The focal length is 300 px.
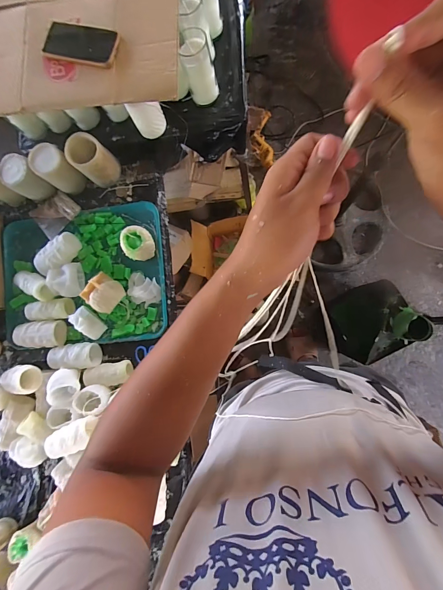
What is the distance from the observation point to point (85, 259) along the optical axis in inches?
30.33

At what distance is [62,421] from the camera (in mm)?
719

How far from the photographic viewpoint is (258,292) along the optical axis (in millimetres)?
250

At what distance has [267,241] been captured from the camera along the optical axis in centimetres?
22.6

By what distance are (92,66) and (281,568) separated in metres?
0.815

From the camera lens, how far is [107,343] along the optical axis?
2.489ft

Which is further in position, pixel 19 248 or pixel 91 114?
pixel 19 248

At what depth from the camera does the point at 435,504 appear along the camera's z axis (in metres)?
0.231

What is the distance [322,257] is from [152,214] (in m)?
0.836

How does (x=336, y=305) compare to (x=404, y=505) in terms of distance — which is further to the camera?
(x=336, y=305)

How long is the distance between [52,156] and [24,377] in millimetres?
523

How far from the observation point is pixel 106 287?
2.330 ft

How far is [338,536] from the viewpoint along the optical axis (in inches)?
8.56

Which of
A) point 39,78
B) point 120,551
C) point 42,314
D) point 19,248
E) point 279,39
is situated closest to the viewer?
point 120,551

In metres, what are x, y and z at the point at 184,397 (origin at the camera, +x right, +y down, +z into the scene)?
(-0.035, 0.098, 0.289)

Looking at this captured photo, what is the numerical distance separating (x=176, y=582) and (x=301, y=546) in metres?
0.090

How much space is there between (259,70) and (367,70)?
160.5 cm

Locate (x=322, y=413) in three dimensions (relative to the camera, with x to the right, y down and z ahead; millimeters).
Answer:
(120, 142, 358)

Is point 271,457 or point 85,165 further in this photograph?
point 85,165

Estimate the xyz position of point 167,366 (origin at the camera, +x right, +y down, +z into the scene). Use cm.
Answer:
(-4.9, 6.5, 27.4)

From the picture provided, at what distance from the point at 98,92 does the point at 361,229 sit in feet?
3.678

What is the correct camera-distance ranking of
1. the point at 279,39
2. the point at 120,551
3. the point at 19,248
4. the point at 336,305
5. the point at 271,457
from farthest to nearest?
the point at 279,39, the point at 336,305, the point at 19,248, the point at 271,457, the point at 120,551

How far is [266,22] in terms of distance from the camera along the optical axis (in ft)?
4.784
